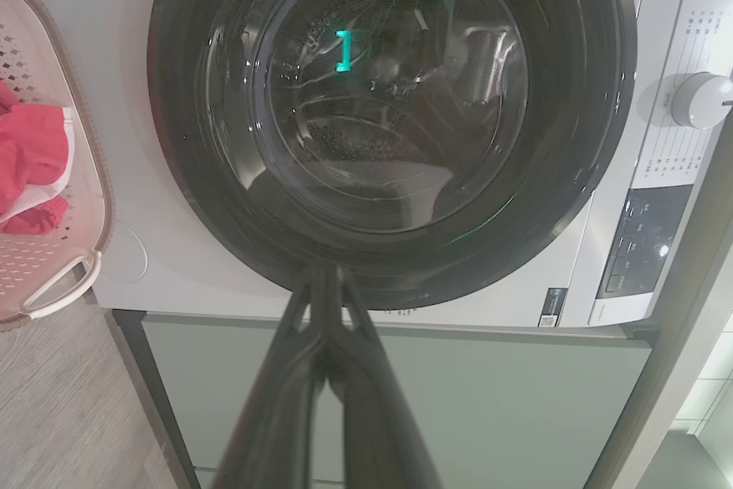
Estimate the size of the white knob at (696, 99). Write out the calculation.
Physical size ~ 6.1 cm
Edge pixels: (675, 94), (731, 108)
Apparent size = sqrt((731 - 675)**2 + (108 - 94)**2) = 58 px
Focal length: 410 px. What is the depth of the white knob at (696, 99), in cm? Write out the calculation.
Depth = focal length * physical size / apparent size = 410 * 6.1 / 58 = 43.1 cm
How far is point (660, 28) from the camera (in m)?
0.396
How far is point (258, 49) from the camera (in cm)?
46.6
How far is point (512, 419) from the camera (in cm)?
69.9
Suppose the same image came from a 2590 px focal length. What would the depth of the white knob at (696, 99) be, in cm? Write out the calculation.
Depth = focal length * physical size / apparent size = 2590 * 6.1 / 58 = 272.4 cm
